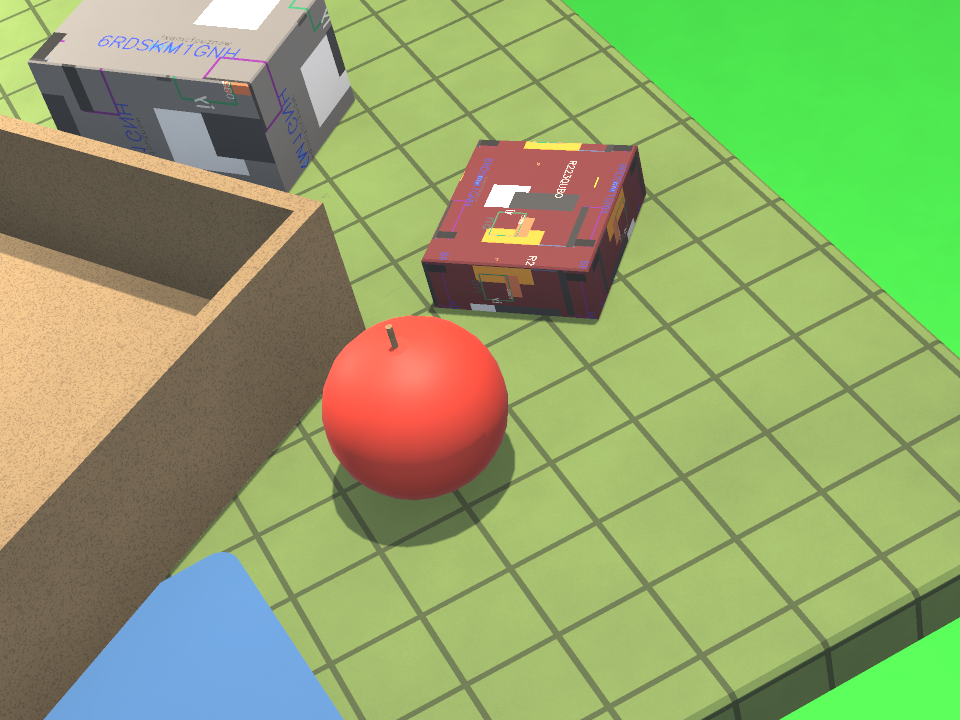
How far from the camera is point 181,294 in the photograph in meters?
0.834

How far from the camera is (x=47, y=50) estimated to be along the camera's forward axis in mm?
890

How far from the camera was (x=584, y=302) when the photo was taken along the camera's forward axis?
30.33 inches

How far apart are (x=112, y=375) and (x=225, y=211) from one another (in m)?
0.092

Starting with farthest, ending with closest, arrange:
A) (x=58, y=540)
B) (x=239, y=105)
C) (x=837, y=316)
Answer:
1. (x=239, y=105)
2. (x=837, y=316)
3. (x=58, y=540)

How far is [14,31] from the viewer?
103.4cm

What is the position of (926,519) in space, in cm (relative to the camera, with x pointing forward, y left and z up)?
(66.9, -15.8, -5.6)

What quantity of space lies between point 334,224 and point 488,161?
0.270ft

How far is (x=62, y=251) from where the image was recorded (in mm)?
873

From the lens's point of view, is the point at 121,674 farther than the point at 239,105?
No

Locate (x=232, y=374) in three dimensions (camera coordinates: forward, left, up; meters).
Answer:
(0.723, 0.094, -0.006)

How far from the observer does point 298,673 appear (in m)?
0.674

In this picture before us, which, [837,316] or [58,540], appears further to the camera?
[837,316]

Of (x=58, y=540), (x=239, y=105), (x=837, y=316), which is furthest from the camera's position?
(x=239, y=105)

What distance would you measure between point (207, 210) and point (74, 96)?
0.152 meters

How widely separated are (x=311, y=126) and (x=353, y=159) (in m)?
0.025

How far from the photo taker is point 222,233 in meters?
0.783

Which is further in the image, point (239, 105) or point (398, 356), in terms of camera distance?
point (239, 105)

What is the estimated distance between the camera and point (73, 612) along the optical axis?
2.236 ft

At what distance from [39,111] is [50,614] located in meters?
0.378

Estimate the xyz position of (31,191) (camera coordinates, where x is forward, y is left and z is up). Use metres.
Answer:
(0.849, 0.201, 0.076)

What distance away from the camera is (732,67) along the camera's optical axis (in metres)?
1.966

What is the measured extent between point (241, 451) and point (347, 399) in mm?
71
